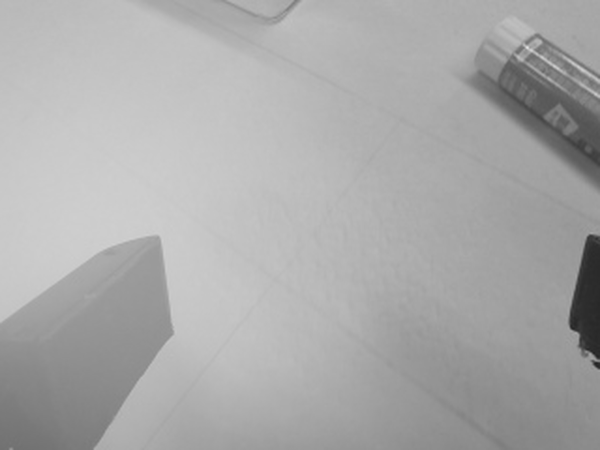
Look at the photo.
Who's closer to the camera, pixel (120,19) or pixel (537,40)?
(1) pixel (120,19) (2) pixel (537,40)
2

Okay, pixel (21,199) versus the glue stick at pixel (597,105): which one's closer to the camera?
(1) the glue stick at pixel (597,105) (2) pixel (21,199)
1

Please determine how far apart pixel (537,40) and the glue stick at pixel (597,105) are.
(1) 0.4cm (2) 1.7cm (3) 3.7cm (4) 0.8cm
3

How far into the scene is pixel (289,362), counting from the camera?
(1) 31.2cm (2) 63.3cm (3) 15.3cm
3

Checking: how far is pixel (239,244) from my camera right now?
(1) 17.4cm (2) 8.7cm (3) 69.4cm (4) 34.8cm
1

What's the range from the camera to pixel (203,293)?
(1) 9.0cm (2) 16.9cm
2

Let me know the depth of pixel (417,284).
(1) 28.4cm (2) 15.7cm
2

